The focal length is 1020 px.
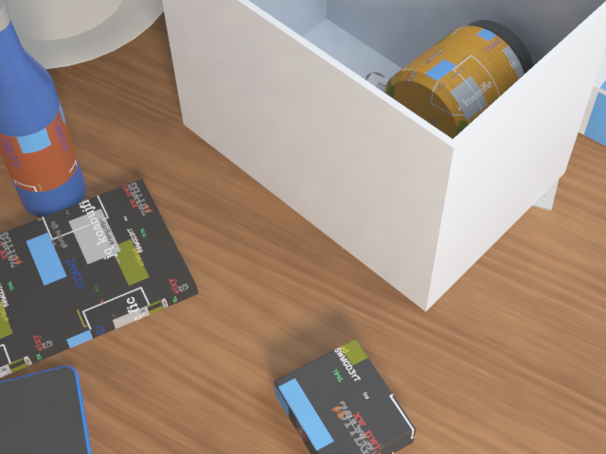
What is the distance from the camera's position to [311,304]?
2.827 ft

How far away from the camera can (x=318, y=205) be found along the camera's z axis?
2.863 ft

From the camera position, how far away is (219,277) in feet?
2.88

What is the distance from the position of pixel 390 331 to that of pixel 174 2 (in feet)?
1.06

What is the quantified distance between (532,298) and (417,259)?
4.85 inches

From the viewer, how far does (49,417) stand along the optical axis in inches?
31.43

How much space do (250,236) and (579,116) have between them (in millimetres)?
303

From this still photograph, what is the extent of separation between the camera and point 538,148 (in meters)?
0.82

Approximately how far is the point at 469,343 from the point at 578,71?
23.6 centimetres

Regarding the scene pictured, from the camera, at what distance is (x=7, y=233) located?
0.89 meters

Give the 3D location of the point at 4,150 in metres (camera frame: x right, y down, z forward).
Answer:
(-0.247, -0.063, 0.844)

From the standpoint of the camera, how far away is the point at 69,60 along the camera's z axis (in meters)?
1.00

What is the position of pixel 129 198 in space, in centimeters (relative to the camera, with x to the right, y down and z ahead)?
(-15.5, -2.6, 91.0)

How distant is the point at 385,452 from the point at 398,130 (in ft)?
0.81

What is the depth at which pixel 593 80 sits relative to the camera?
0.83 m

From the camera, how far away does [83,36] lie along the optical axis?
1034 millimetres

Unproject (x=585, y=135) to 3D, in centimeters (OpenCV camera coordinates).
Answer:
(26.8, -8.7, 96.0)
